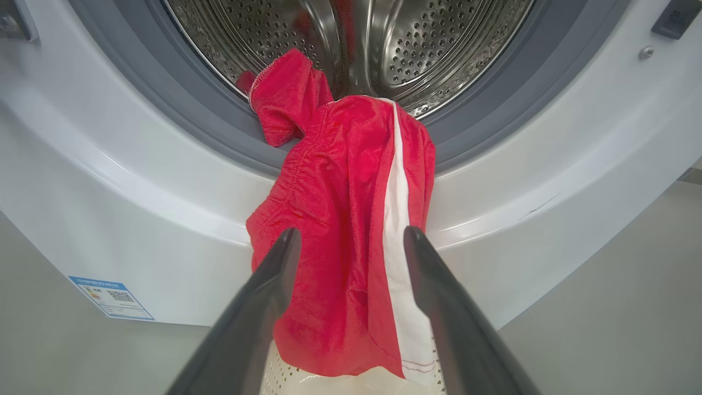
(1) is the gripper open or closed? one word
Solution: open
(2) If I'm looking through this camera, how far away is the blue label sticker at 112,296? [inches] Just the number.
Solution: 13.1
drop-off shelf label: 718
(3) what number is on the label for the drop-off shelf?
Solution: the drop-off shelf label is 718.
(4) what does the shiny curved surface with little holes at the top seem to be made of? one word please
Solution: metal
(5) Pick the farther one: the point at 89,232 or the point at 126,282.
Solution: point at 126,282
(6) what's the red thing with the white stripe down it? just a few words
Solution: a piece of clothing
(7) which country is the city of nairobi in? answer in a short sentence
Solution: nairobi is in kenya.
